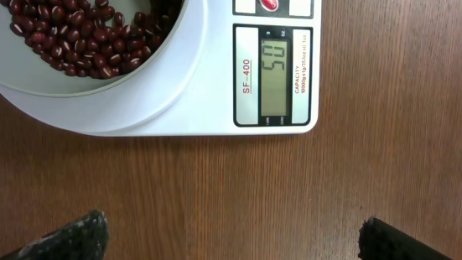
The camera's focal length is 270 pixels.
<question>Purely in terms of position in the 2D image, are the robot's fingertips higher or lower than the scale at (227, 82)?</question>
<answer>Lower</answer>
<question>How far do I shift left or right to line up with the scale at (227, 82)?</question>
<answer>0.7 cm left</answer>
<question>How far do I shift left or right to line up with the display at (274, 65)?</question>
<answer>2.5 cm right</answer>
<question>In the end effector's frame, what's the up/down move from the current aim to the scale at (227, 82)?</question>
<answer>2.3 cm up</answer>
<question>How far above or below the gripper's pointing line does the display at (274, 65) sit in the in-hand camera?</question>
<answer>3.2 cm up</answer>
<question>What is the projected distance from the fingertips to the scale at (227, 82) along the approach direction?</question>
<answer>Roughly 11.0 cm</answer>
